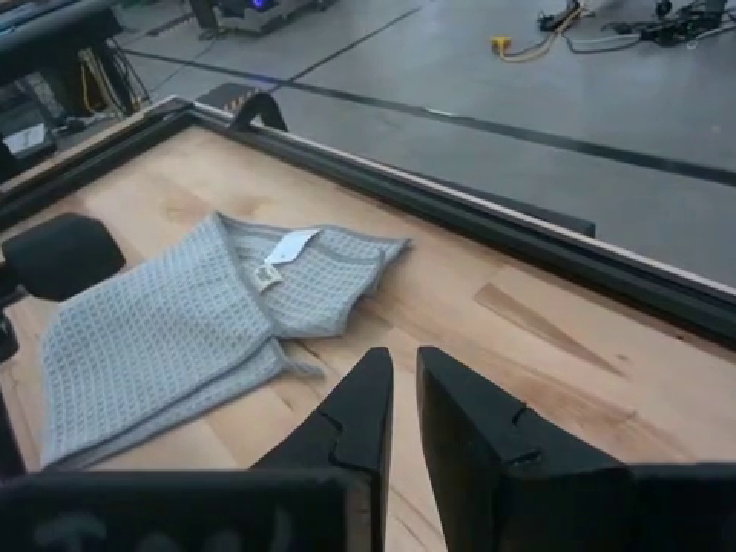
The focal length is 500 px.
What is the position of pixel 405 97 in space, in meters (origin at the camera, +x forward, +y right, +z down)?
(2.745, 0.204, -0.982)

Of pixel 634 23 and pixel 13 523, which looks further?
pixel 634 23

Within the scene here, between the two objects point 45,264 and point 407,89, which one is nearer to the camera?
point 45,264

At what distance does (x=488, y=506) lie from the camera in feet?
0.223

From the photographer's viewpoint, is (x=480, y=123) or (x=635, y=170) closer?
(x=635, y=170)

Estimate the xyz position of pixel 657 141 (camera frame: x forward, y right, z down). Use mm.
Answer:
(1872, 1074, -499)

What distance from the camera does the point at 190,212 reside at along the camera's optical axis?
0.524 meters

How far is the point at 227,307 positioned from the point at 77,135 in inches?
149.72

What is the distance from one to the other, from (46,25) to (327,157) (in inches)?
29.39

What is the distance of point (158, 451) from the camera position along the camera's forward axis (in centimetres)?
30.7

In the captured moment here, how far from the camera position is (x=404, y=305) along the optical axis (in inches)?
13.77

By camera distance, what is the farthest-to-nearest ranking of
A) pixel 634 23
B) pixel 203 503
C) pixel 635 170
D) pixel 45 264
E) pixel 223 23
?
pixel 223 23 > pixel 634 23 > pixel 635 170 > pixel 45 264 > pixel 203 503

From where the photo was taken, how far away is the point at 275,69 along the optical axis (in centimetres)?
363.5

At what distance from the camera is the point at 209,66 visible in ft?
13.570

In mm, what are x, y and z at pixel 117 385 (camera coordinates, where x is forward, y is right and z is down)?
(348, -179, 78)

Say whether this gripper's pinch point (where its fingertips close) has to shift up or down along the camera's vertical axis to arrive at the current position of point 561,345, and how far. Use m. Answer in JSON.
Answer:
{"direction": "down", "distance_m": 0.022}

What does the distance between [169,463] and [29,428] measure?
0.130 m

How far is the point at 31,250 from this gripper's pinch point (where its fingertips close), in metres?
0.174

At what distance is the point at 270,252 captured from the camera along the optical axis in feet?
1.360

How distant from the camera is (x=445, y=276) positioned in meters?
0.361

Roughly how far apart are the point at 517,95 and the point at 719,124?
87.3cm

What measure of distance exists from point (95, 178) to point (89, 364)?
38.9 cm

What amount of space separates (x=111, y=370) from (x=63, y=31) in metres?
0.846

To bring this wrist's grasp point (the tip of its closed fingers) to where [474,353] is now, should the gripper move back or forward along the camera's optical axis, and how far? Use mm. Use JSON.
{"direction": "forward", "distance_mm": 197}

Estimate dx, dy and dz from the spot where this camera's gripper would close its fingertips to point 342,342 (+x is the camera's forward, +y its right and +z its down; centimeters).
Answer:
(22.8, -2.5, 2.6)

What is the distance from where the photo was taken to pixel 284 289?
1.211 ft

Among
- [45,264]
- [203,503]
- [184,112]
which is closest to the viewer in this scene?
[203,503]
